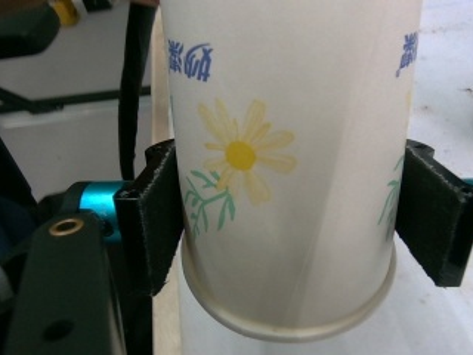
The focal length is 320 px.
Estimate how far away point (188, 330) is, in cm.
15.7
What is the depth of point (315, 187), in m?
0.07
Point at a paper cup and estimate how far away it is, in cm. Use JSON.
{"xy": [291, 71], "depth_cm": 6.4}
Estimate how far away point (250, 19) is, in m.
0.06
